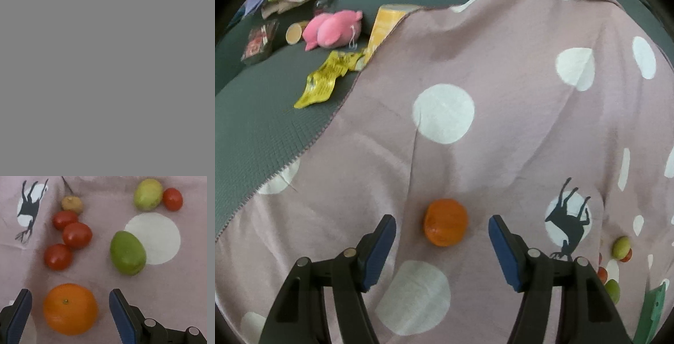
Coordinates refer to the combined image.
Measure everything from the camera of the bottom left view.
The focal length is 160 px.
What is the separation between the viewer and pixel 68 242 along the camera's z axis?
16.4cm

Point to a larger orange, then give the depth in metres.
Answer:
(71, 309), 0.110 metres

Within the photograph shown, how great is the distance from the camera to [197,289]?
13.9 centimetres

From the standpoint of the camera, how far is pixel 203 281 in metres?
0.140

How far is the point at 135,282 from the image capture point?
6.06 inches

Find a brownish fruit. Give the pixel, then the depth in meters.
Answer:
[72, 204], 0.187 meters

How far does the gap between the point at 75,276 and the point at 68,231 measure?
0.048 m

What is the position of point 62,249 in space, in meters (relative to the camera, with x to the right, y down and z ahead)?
(-0.041, -0.010, 0.158)

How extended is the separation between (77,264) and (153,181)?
13.1 centimetres

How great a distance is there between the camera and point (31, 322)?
0.134 meters

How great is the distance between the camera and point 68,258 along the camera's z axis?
15.9 centimetres

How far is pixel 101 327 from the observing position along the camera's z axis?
140 millimetres

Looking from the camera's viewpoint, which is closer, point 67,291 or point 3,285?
point 67,291

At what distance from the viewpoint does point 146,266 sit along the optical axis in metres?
0.158

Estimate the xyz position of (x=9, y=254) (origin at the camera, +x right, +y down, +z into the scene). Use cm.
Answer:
(-12.9, -0.7, 19.2)

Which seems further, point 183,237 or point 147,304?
point 183,237

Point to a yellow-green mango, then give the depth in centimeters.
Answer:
(148,194), 17.0 centimeters

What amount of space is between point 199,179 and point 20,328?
252mm

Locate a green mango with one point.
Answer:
[127, 253]

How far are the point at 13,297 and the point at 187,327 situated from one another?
0.188 meters

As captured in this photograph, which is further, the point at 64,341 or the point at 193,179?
the point at 193,179
